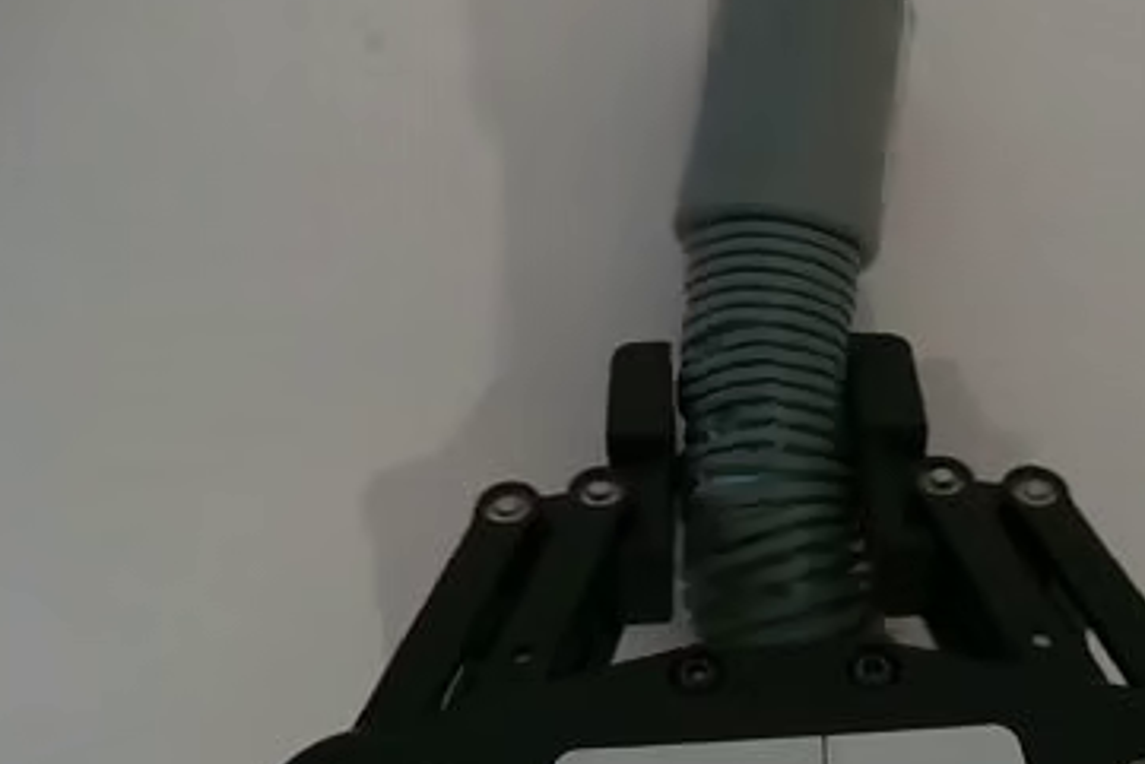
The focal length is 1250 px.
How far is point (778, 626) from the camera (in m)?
0.148
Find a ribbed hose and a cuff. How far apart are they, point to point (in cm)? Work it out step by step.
Ribbed hose: pixel (762, 324), depth ~ 15.8 cm
Cuff: pixel (800, 99), depth ~ 16.3 cm
Offset across the image ~ 3.0 cm
Depth offset = 16.3 - 15.8 = 0.5 cm
Total distance = sqrt(offset across the image**2 + depth offset**2) = sqrt(3.0**2 + 0.5**2) = 3.0 cm
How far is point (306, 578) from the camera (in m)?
0.149
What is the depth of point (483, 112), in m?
0.163
